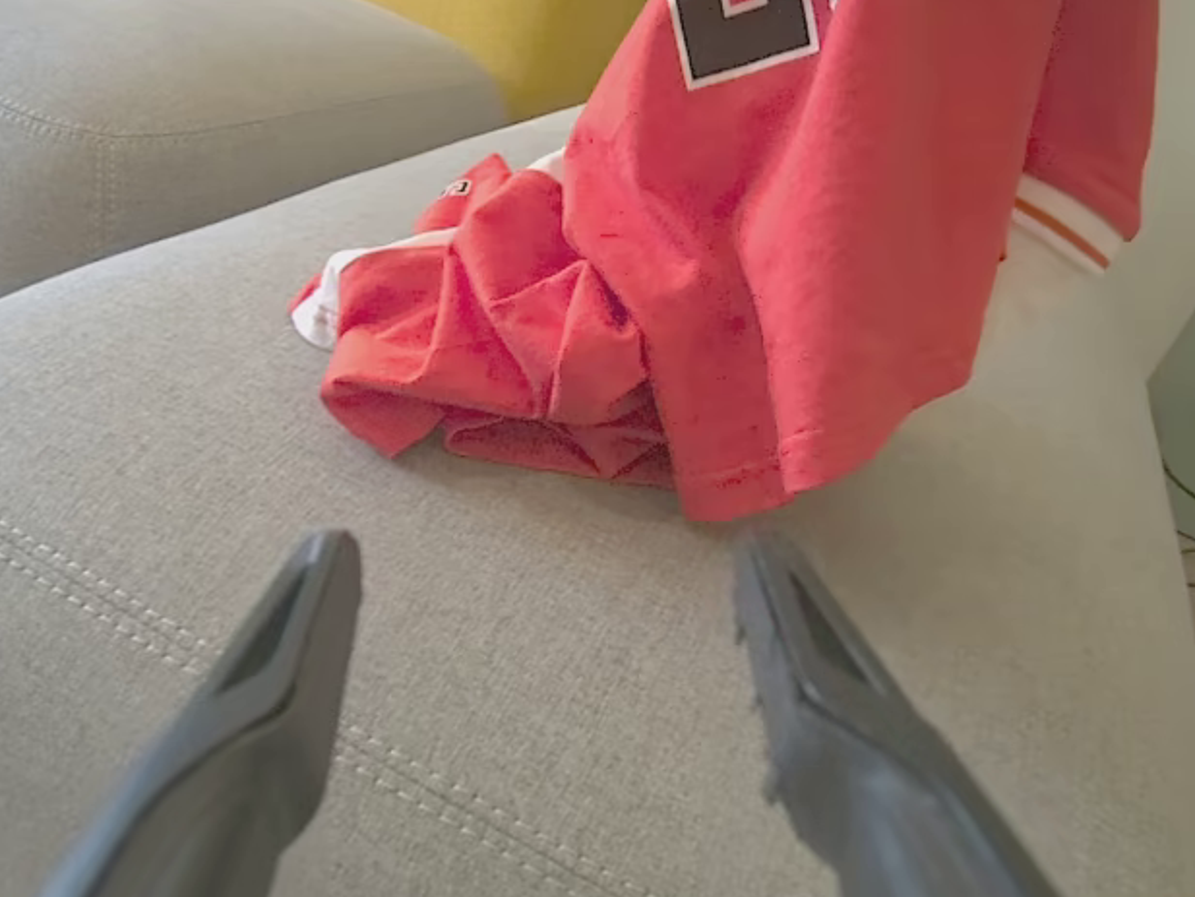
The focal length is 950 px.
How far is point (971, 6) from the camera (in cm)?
24.8
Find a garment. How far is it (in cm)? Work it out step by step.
Pixel: (676, 307)
Opposite edges: (651, 4), (983, 319)
Apparent size = √((983 − 651)² + (319 − 4)²) = 458 px
True size ≈ 13.5 cm
Distance from the camera = focal length × true size ÷ apparent size = 950 × 13.5 ÷ 458 = 28.0 cm
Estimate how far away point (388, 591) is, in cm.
29.0
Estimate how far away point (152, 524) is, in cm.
29.8
